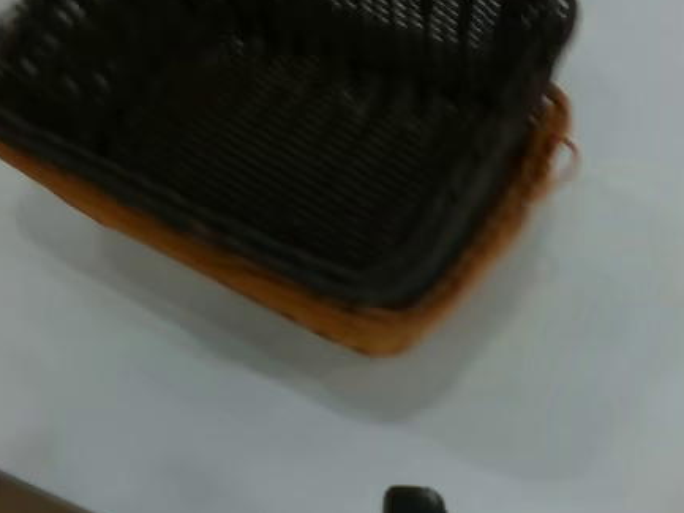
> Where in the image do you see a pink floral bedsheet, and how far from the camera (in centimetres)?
I can't see the pink floral bedsheet here.
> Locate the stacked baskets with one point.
(272, 125)
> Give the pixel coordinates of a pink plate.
I don't see a pink plate.
